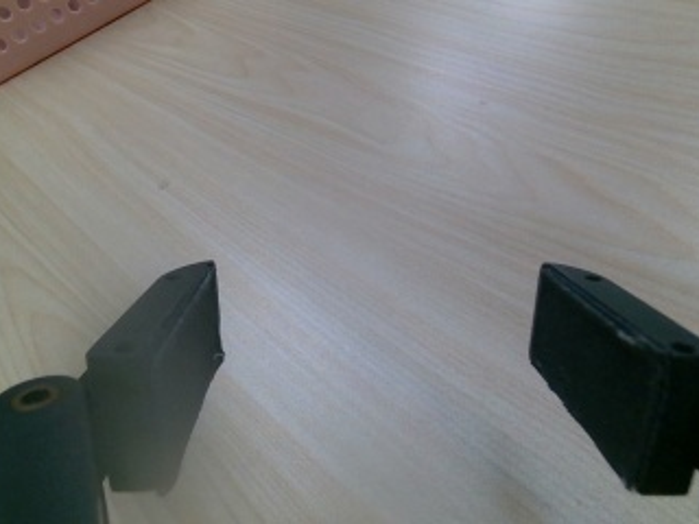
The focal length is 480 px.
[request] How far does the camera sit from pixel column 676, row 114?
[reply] 20.6 cm or so.
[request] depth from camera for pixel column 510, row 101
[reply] Depth: 22.8 cm.
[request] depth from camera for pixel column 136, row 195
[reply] I'd say 23.2 cm.
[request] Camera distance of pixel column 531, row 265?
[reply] 17.2 cm.
